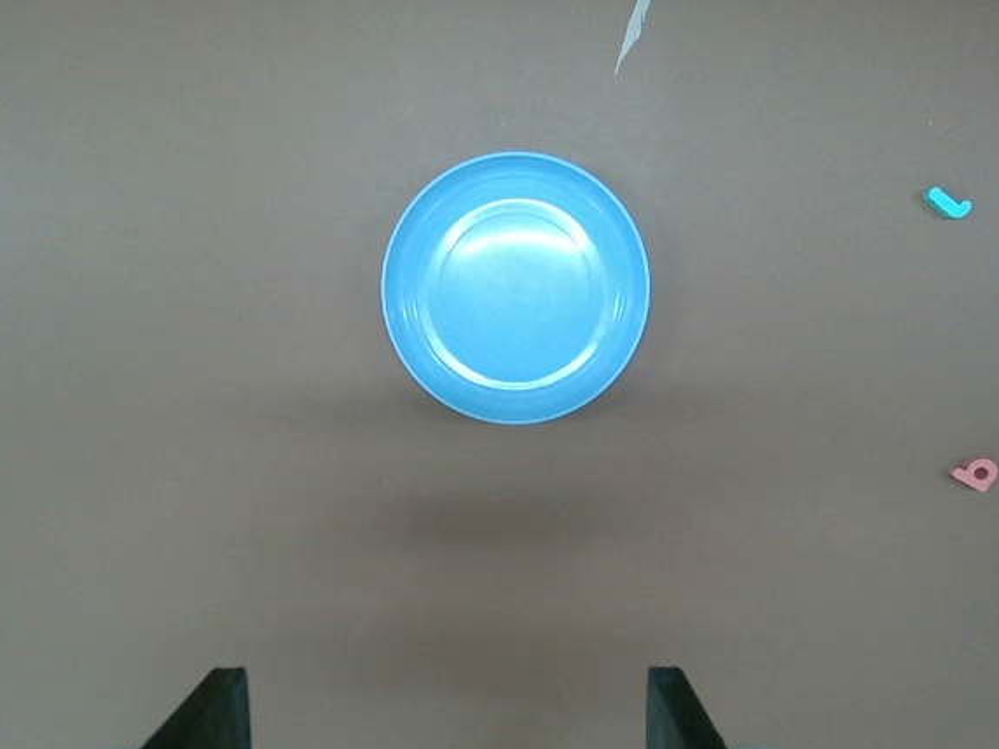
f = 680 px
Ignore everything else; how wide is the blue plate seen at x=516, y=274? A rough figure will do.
8 in
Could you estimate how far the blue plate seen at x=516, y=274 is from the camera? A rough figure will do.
20 in
